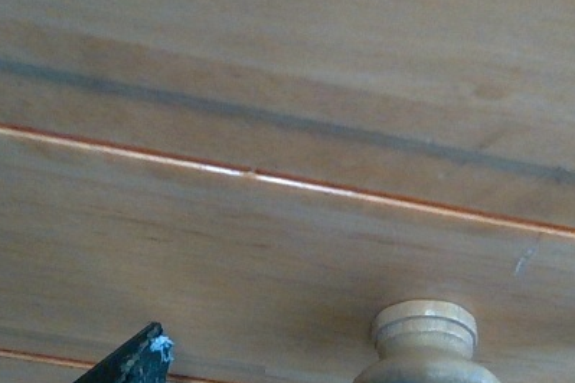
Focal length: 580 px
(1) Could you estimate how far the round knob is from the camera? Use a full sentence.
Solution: The scene depth at the round knob is 8.6 centimeters.
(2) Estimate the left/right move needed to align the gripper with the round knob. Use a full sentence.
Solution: Compared with the fingertips, the round knob sits off to the side by 0.4 centimeters to the right.
